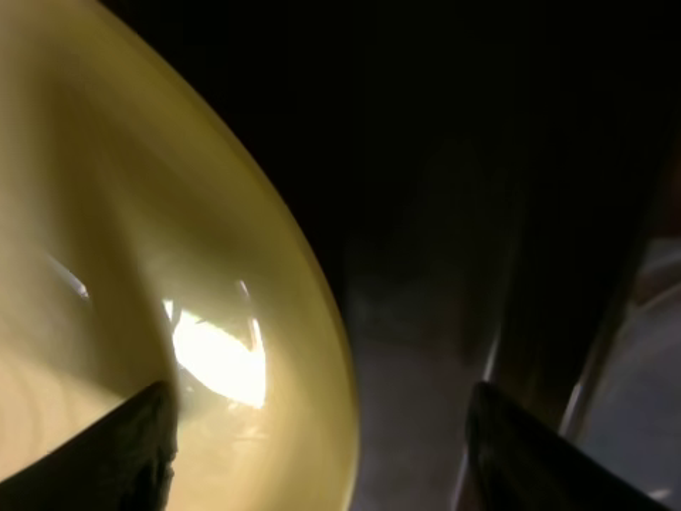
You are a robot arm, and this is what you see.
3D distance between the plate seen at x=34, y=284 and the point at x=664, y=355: 14.0 centimeters
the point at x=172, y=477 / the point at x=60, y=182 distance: 6.5 centimeters
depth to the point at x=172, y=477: 9.7 centimeters
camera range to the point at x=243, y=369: 9.2 centimeters
